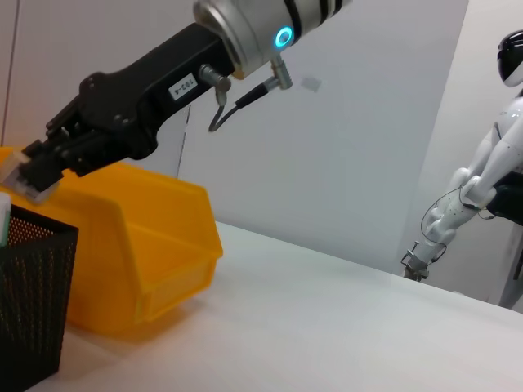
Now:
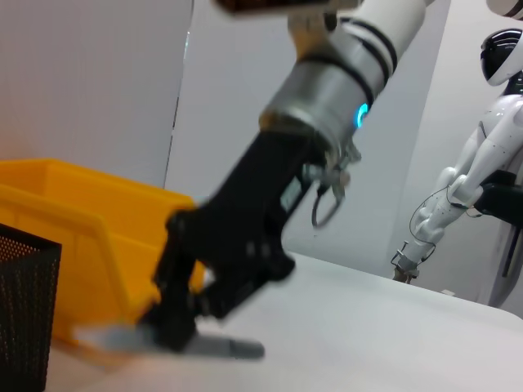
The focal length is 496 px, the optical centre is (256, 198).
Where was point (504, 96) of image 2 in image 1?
[520, 97]
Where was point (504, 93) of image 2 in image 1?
[520, 94]
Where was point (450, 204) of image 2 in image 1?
[463, 205]
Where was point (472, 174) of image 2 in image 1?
[486, 175]
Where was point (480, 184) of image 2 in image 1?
[494, 186]
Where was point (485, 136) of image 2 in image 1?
[499, 137]
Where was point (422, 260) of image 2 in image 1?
[433, 260]
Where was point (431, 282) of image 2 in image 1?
[441, 283]
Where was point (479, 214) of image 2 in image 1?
[491, 216]
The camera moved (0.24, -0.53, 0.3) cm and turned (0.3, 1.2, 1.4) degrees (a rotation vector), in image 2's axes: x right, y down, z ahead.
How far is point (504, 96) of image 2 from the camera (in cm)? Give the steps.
Same point in image 1: (520, 97)
Lens distortion: small
With the camera's turn undone = (520, 97) rotated by (-0.3, -1.2, -1.4) degrees = (504, 95)
Parallax in y = 95 - 96 = -1 px, too small to triangulate
Depth by eye ~ 185.0 cm
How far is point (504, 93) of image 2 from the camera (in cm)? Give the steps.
Same point in image 1: (520, 94)
Lens distortion: small
With the camera's turn undone = (520, 94) rotated by (-0.3, -1.2, -1.4) degrees = (504, 92)
Parallax in y = 92 - 93 = -1 px, too small to triangulate
Depth by eye ~ 189.3 cm
